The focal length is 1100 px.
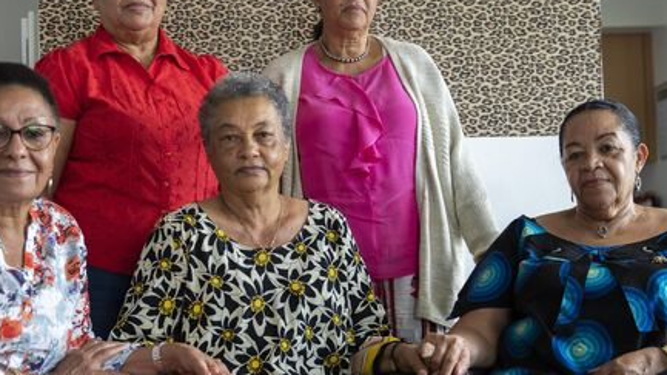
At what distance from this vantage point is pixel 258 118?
2.59 m

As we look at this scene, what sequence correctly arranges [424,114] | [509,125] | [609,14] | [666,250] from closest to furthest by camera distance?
[666,250]
[424,114]
[509,125]
[609,14]

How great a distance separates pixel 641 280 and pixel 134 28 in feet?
4.68

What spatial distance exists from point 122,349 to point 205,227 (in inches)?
14.9

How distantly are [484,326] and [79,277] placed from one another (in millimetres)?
946

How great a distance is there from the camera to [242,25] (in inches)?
158

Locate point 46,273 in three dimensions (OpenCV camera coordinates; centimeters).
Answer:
(-58, 18, 222)

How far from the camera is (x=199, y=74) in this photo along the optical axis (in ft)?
10.0

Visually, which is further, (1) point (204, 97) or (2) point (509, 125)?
(2) point (509, 125)

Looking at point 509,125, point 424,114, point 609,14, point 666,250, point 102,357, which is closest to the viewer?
point 102,357

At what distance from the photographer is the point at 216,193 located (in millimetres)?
3005

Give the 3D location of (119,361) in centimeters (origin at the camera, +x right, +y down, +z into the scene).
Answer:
(-44, 36, 225)

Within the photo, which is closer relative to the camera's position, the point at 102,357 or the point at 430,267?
the point at 102,357

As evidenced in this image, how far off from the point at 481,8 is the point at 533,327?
1.87m

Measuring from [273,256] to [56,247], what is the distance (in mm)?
505

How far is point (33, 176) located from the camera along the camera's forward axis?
2.18 m

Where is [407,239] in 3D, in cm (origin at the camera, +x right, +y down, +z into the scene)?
(21, 15, 309)

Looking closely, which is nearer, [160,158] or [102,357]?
[102,357]

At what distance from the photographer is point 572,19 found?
416 centimetres

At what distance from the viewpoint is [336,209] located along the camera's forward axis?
2833 mm

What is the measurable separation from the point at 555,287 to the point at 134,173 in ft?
3.58

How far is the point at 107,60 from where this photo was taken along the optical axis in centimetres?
292

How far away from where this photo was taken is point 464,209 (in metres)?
3.15
